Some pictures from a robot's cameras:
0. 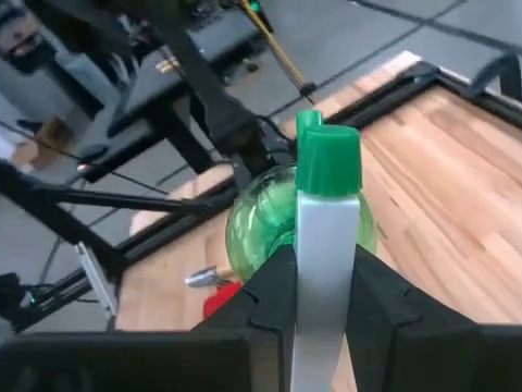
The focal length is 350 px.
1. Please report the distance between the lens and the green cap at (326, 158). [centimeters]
approx. 8 cm
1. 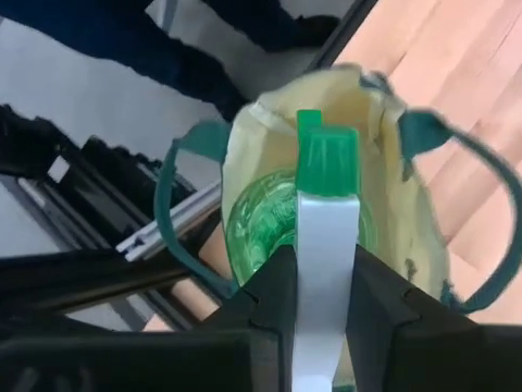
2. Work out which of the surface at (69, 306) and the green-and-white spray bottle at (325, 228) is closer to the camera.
the green-and-white spray bottle at (325, 228)
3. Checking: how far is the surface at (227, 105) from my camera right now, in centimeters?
approx. 130 cm
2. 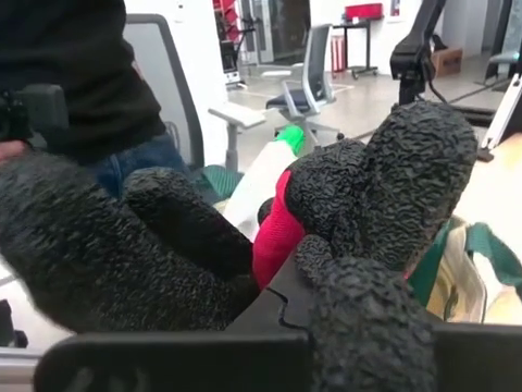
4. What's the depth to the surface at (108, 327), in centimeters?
approx. 8 cm
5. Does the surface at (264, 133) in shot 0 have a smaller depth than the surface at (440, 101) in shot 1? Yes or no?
no
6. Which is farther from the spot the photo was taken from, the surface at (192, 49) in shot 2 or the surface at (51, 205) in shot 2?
the surface at (192, 49) in shot 2
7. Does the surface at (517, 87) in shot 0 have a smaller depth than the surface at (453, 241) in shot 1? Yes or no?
no
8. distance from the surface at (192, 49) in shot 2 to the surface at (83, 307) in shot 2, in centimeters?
approx. 273 cm
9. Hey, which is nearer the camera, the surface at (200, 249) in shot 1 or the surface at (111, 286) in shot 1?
the surface at (111, 286) in shot 1
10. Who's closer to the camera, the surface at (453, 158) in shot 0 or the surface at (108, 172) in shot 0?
the surface at (453, 158) in shot 0
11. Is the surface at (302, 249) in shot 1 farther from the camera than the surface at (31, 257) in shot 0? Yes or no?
no
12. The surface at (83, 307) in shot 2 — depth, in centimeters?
approx. 8 cm
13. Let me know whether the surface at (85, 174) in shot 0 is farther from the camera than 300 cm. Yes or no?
no
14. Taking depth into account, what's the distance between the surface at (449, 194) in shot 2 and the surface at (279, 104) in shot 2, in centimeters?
approx. 305 cm
